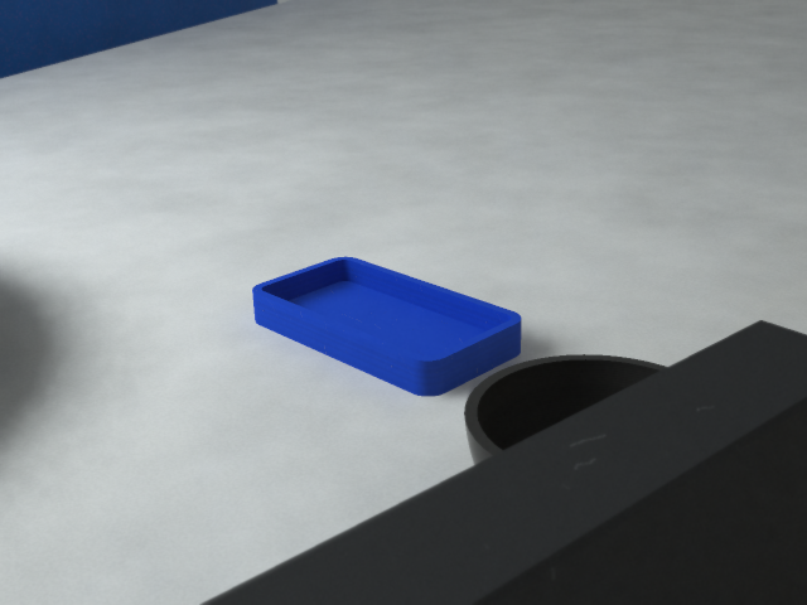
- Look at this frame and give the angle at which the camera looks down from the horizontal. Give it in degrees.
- 23°
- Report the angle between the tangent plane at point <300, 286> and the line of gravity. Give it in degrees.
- 0°
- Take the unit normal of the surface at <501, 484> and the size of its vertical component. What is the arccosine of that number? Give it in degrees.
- 0°
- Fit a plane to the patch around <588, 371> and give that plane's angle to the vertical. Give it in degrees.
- 7°
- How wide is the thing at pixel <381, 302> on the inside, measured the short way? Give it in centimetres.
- 4 cm
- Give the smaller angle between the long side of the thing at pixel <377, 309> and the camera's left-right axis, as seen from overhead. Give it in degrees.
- 45°
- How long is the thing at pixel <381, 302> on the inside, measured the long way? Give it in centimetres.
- 8 cm
